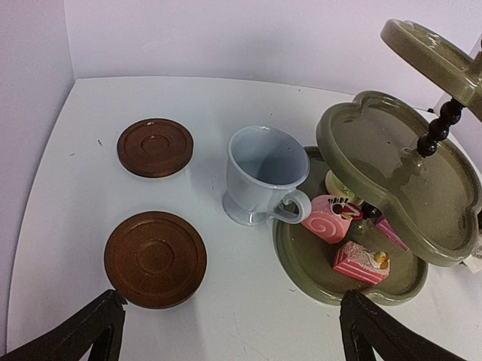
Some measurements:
<question>Sideways adjustment for the pink-striped cake @ <355, 262>? Answer in a sentence.</question>
<answer>To be in line with the pink-striped cake @ <355, 262>, the fingertips should slide 14.1 cm right.</answer>
<question>Report the distance the cup @ <268, 163> lies ahead of the fingertips along the gripper's heading. Answer in a sentence.</question>
<answer>The forward offset of the cup @ <268, 163> from the gripper's fingertips along the gripper's pointing direction is 22.0 cm.</answer>
<question>I need to center on the cup @ <268, 163>. Shift left or right? Answer in a sentence.</question>
<answer>To reach the cup @ <268, 163>, the hand has to go right.</answer>
